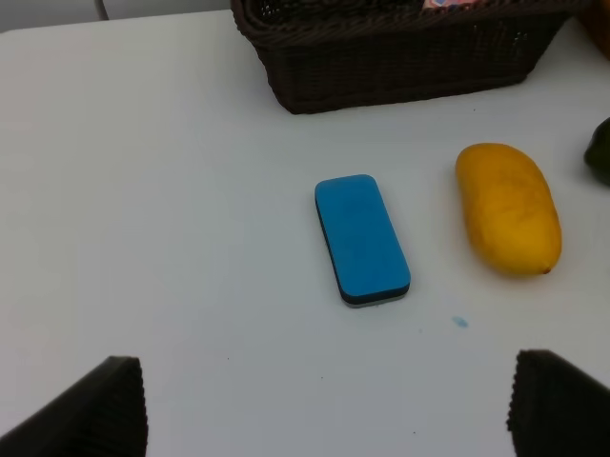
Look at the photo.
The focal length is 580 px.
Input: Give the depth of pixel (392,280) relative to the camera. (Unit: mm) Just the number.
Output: 395
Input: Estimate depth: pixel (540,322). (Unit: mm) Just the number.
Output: 390
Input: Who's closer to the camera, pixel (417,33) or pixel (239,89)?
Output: pixel (417,33)
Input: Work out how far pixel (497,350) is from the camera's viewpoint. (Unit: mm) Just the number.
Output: 379
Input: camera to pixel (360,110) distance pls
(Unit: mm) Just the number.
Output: 517
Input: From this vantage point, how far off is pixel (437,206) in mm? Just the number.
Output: 451
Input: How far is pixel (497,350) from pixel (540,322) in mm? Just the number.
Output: 38
